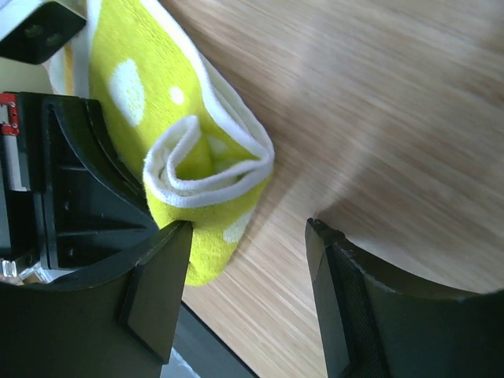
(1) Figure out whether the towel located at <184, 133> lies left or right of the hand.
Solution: Left
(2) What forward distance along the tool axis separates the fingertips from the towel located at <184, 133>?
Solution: 30 mm
